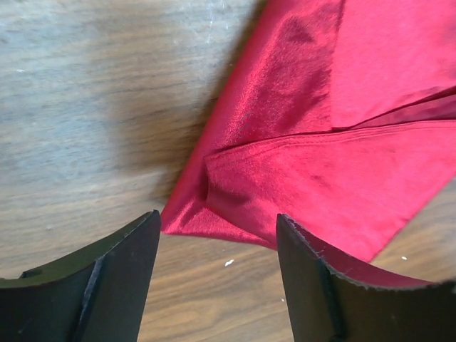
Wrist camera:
<question>Looking at the image, does the red cloth at <330, 131> sit to the right of the end effector? Return a boolean.</question>
<answer>True</answer>
<question>What depth does the camera see the red cloth at <330, 131> at? Reply in plain English.</question>
<answer>211mm or so.</answer>
